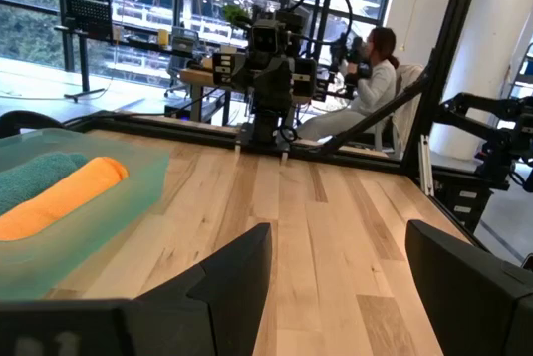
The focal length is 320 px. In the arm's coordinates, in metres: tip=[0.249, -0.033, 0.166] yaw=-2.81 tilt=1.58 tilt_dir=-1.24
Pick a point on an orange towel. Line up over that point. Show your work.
Orange towel: at (31, 216)
Spot straight below the gripper: below the picture
Gap right in the picture ≈ -0.250 m
Gap up in the picture ≈ 0.176 m
Picture right, in the arm's axes = (cos(yaw), sin(yaw)) = (cos(-2.81), sin(-2.81)) = (-0.946, -0.326)
Picture up, in the arm's axes = (-sin(yaw), cos(yaw)) = (0.326, -0.946)
Move = gap right × picture right + gap up × picture up = -0.250 × (-0.946, -0.326) + 0.176 × (0.326, -0.946) = (0.294, -0.085) m
New position = tip + move = (0.249, -0.033) + (0.294, -0.085) = (0.543, -0.118) m
Distance to move = √(0.294² + (-0.085)²) = 0.306 m
Lined up before moving (within 0.02 m)? 0.306 ≥ 0.02, so no
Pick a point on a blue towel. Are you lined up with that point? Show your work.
Blue towel: at (13, 185)
Spot straight below the gripper: below the picture
Gap right in the picture ≈ -0.329 m
Gap up in the picture ≈ 0.250 m
Picture right, in the arm's axes = (cos(yaw), sin(yaw)) = (cos(-2.81), sin(-2.81)) = (-0.946, -0.326)
Picture up, in the arm's axes = (-sin(yaw), cos(yaw)) = (0.326, -0.946)
Move = gap right × picture right + gap up × picture up = -0.329 × (-0.946, -0.326) + 0.250 × (0.326, -0.946) = (0.393, -0.129) m
New position = tip + move = (0.249, -0.033) + (0.393, -0.129) = (0.642, -0.162) m
Distance to move = √(0.393² + (-0.129)²) = 0.414 m
Lined up (within 0.02 m)? 0.414 ≥ 0.02, so no
